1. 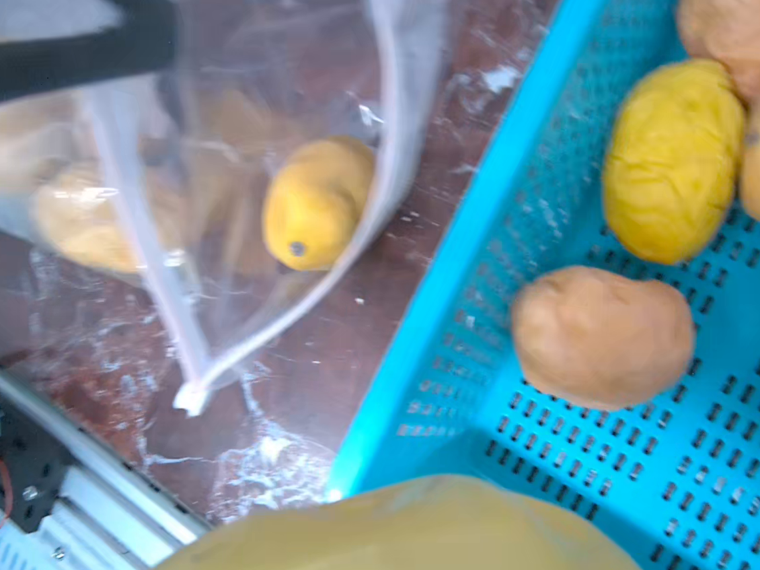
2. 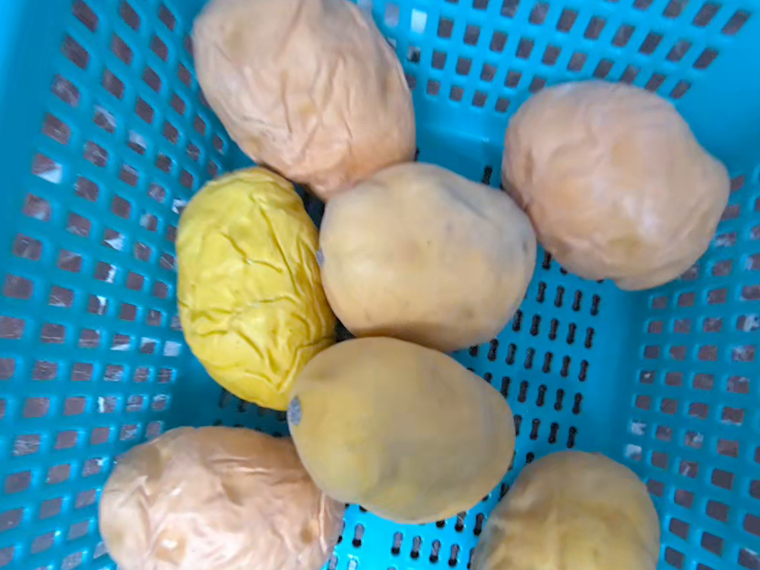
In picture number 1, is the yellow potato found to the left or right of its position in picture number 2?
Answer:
right
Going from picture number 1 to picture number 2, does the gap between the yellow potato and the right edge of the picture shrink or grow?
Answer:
grow
